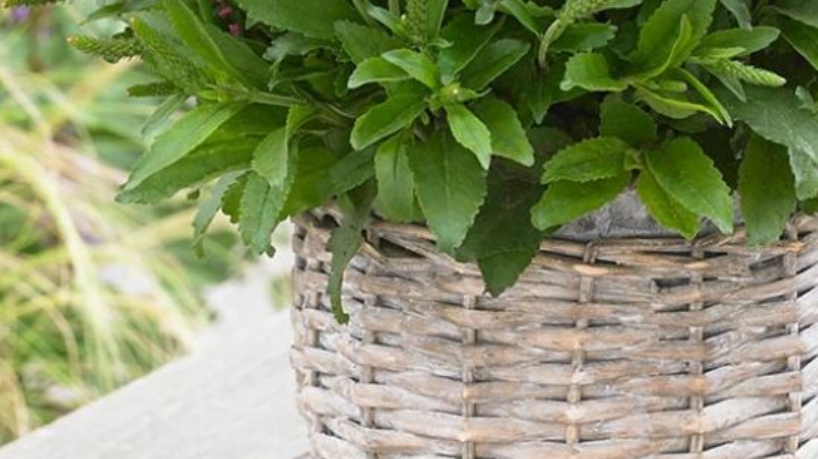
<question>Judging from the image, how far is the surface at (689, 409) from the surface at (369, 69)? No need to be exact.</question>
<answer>0.2 m</answer>
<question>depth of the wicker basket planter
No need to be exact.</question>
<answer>1.4 m</answer>
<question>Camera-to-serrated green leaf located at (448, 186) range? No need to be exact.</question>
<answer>1.3 m</answer>
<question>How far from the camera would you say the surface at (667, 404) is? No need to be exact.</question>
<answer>1.4 m</answer>
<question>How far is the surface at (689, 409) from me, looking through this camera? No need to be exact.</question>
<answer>1.4 m</answer>
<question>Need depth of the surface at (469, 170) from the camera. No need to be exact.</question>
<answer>1.3 m</answer>
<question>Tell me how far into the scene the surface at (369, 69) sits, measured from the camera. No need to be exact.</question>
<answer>1.3 m</answer>
